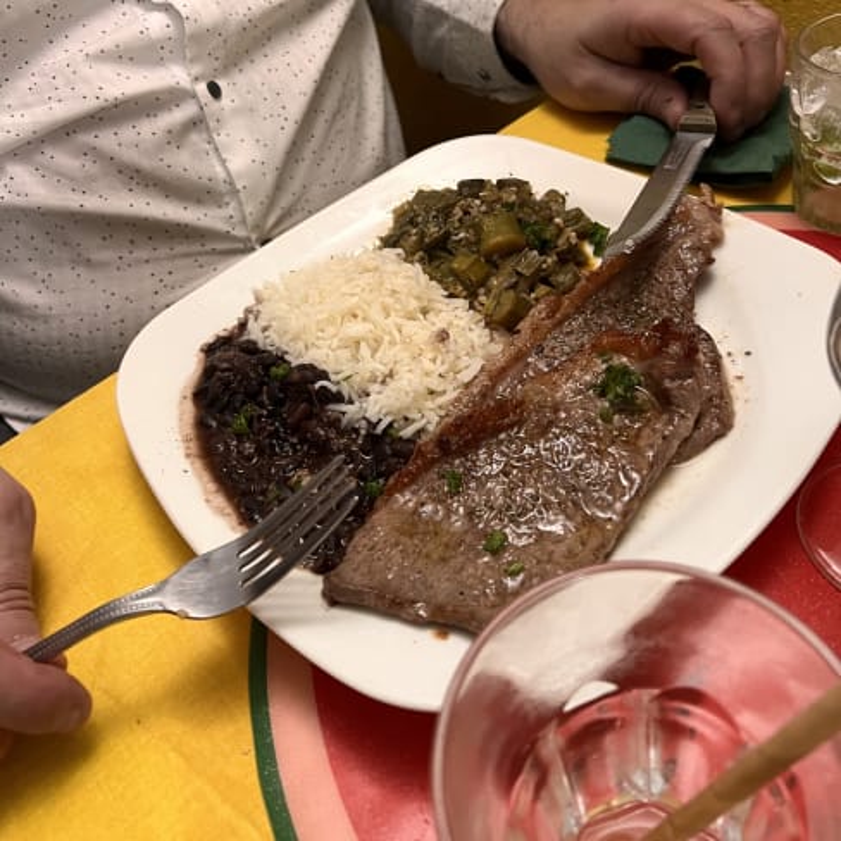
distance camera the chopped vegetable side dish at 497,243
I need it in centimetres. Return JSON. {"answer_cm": 72.2}
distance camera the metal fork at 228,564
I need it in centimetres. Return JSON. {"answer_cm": 55.2}
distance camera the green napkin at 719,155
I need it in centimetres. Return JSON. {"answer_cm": 74.2}
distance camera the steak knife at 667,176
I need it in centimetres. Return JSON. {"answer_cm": 70.7}
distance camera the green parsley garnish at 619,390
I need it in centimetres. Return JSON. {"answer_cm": 60.4}
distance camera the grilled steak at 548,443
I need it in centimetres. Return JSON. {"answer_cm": 59.5}
